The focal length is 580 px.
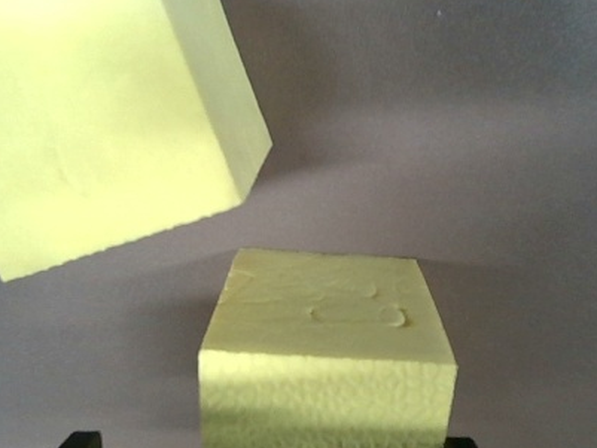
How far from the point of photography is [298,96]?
0.565 feet

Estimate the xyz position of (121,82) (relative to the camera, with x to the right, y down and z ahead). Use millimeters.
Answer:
(-35, -28, 114)

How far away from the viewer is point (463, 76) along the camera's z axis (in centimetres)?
16.7

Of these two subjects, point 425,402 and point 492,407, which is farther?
point 492,407

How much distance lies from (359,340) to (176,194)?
0.055 meters

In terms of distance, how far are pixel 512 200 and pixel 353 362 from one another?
82 mm

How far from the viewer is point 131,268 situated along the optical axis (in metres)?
0.195

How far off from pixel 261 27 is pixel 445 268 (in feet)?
0.309

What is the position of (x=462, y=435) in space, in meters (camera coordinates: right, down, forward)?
(0.061, 0.078, 0.209)

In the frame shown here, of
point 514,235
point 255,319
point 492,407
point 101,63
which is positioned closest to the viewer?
point 101,63

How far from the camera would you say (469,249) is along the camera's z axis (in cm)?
18.5

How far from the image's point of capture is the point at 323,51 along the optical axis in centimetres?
16.8

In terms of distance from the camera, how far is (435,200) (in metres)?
0.180

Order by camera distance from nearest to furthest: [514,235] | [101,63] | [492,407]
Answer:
[101,63] < [514,235] < [492,407]

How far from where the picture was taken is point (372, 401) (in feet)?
0.435

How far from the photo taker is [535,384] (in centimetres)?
20.0

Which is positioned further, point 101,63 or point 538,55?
point 538,55

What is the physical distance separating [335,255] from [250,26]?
0.244ft

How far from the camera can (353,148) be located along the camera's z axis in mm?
176

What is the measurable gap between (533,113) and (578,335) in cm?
7.9

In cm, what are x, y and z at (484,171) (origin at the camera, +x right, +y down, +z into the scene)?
(5.7, -1.6, 17.6)

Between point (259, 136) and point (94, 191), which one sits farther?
point (259, 136)

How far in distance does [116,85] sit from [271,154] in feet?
0.229
